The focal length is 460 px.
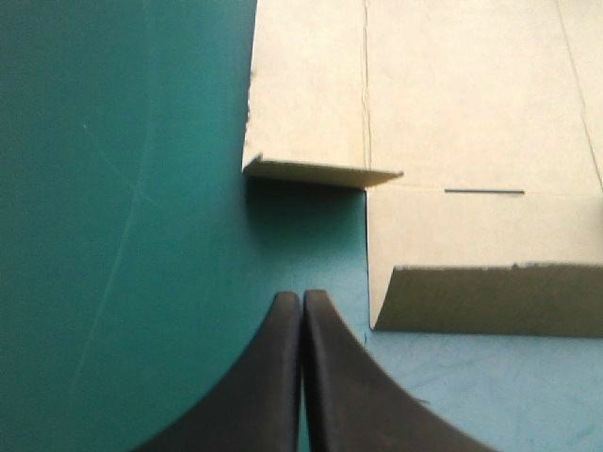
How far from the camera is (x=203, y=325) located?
325 mm

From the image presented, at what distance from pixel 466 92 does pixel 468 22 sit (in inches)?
3.00

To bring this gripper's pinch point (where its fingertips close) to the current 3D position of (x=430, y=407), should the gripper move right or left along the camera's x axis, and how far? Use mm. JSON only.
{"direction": "right", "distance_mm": 84}

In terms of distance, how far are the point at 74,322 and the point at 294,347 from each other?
0.288m

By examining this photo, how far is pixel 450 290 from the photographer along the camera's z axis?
0.259 meters

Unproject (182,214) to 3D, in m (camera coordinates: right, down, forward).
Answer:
(-0.088, 0.009, 0.356)

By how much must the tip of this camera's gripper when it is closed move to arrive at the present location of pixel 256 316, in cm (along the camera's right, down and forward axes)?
(-3.0, 4.9, 20.7)

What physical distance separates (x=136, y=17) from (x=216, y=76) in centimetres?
10.0

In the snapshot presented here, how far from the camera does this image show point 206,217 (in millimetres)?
355

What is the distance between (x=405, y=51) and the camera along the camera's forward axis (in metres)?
0.410

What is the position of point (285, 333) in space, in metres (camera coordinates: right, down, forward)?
(-0.002, 0.026, 0.093)

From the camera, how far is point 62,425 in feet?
0.989

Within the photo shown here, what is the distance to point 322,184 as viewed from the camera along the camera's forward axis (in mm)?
364

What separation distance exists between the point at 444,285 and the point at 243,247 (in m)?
0.152

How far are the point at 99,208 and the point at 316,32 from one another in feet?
0.780

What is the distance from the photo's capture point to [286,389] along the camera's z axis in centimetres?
7.4

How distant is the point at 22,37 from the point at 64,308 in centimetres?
25.3

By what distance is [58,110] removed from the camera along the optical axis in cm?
39.0

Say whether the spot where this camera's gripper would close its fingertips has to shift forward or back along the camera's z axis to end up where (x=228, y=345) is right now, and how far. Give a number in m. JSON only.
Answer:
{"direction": "forward", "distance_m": 0.200}

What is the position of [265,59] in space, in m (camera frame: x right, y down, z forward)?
(-0.028, -0.125, 0.408)

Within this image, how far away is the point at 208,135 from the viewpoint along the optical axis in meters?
0.381

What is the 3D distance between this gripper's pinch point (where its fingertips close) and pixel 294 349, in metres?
0.032
